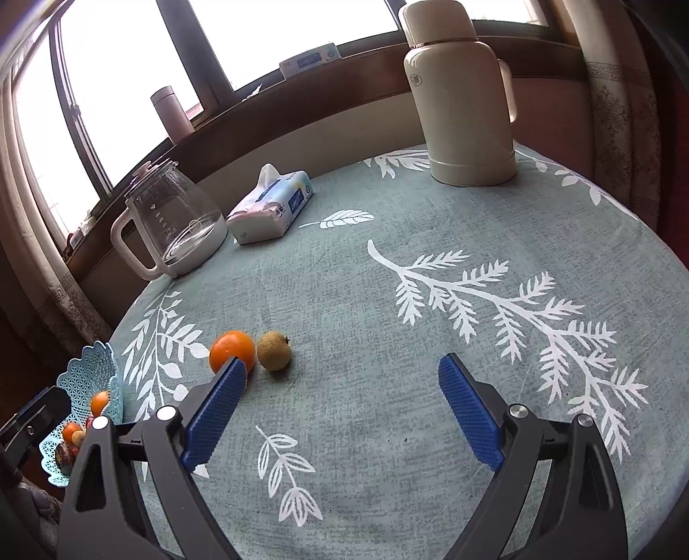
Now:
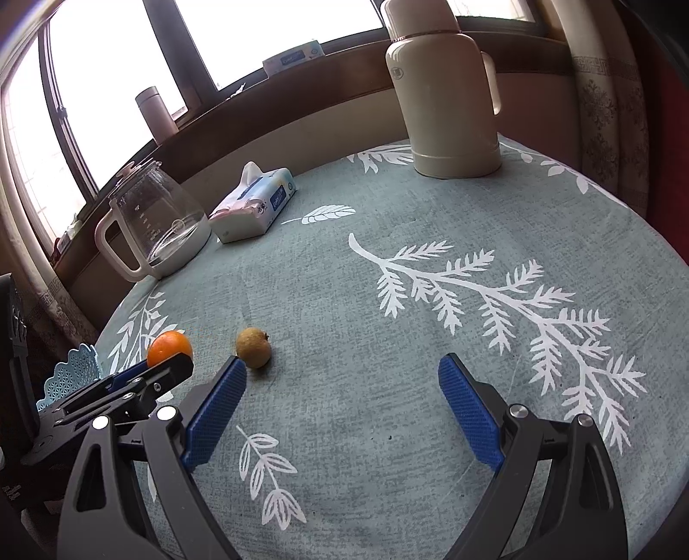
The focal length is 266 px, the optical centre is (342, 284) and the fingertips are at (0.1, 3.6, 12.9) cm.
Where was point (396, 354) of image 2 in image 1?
[413, 361]
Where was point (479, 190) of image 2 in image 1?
[494, 200]
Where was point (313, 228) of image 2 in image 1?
[332, 233]
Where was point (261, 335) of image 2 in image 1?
[282, 339]
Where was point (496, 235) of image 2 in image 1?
[510, 246]
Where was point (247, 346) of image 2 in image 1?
[269, 349]
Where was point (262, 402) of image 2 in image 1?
[282, 403]
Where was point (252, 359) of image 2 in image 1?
[273, 362]
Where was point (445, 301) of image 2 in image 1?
[461, 310]
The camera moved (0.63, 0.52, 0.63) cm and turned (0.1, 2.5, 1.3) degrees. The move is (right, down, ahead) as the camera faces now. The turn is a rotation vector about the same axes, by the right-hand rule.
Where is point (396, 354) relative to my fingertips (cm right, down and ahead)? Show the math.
Match in image 1: (413, 361)
Lens distortion: small
Corrected for the turn = (413, 361) rotated by (-0.1, -2.5, -1.3) degrees = (402, 359)
Disparity in x = 402 − 396 = 6 px, too small to triangulate
Depth by eye ≈ 15.2 cm
Right of the camera ≈ 3.2 cm
Down from the camera ≈ 4.2 cm
Offset = (right, down, depth) − fingertips = (3.2, 4.2, 15.2) − (0.1, 3.6, 12.9) = (3.1, 0.6, 2.3) cm
Is that point where the fingertips would close? no
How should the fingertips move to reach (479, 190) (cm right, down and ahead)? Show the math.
Match in image 1: (494, 200)
Lens distortion: too large to triangulate
Depth by eye ≈ 24.3 cm
Right of the camera ≈ 14.5 cm
Down from the camera ≈ -10.0 cm
Offset = (right, down, depth) − fingertips = (14.5, -10.0, 24.3) − (0.1, 3.6, 12.9) = (14.4, -13.6, 11.4) cm
Is that point where the fingertips would close? no
